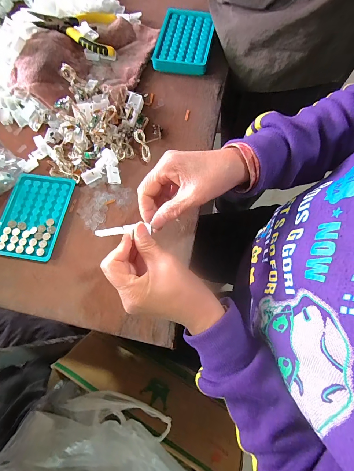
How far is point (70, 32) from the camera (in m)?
0.426
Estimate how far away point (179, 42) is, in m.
0.431
